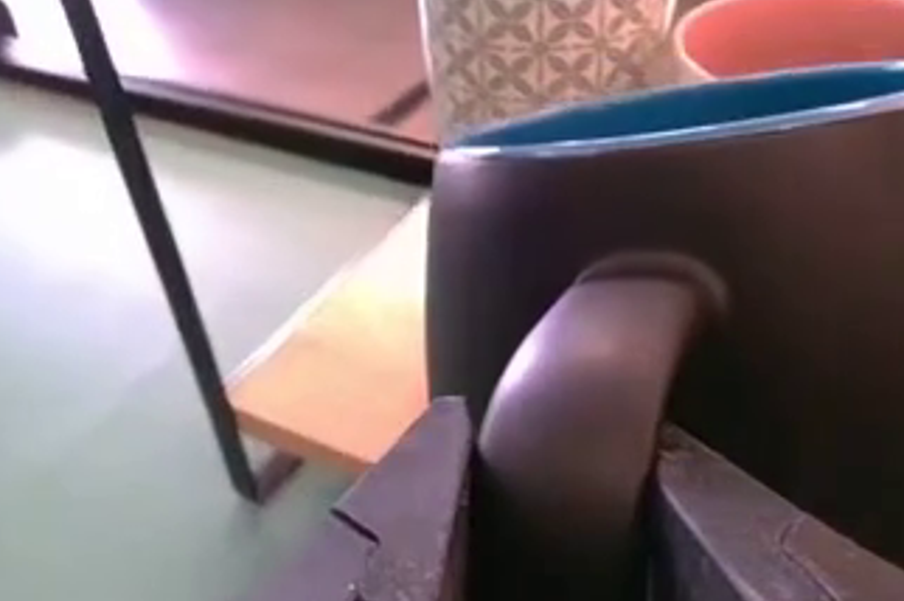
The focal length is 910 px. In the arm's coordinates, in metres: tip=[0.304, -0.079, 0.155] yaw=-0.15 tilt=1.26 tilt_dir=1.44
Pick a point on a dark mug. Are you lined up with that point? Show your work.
Dark mug: pixel (784, 327)
Spot straight below the gripper: (565, 453)
Offset right in the image: about 0.025 m
Offset up in the image: about 0.006 m
Image right, in the arm's axes = (cos(yaw), sin(yaw)) = (cos(-0.15), sin(-0.15)) = (0.989, -0.149)
Image up, in the arm's axes = (-sin(yaw), cos(yaw)) = (0.149, 0.989)
Move = offset right * image right + offset up * image up = 0.025 * (0.989, -0.149) + 0.006 * (0.149, 0.989) = (0.026, 0.002) m
Target = tip + move = (0.304, -0.079) + (0.026, 0.002) = (0.330, -0.077) m
Distance to move = sqrt(0.026^2 + 0.002^2) = 0.026 m
Lined up (within 0.02 m)? 0.026 >= 0.02, so no
